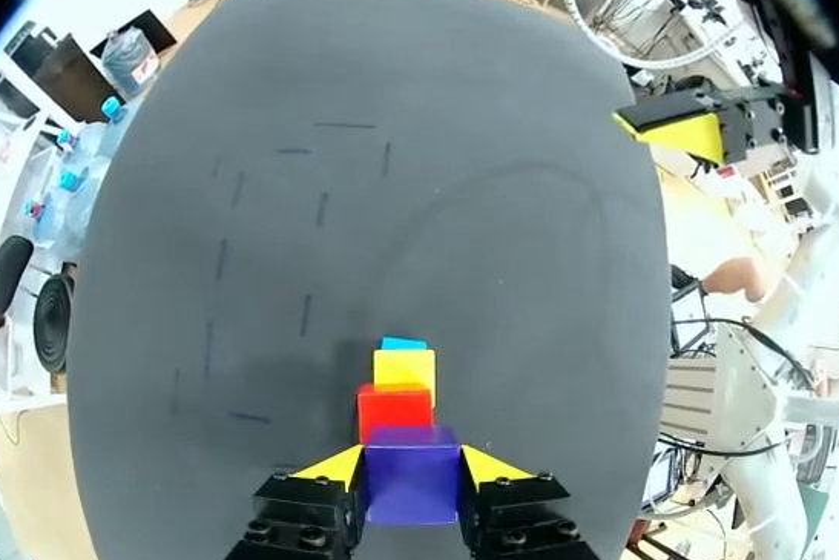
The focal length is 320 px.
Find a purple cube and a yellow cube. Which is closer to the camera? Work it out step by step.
Purple cube: pixel (411, 459), depth ≈ 10.2 cm
Yellow cube: pixel (393, 365), depth ≈ 16.1 cm
Depths: 10.2 < 16.1
Closer to the camera: purple cube
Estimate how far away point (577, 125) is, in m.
0.291
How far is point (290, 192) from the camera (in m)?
0.247
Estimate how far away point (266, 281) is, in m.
0.241
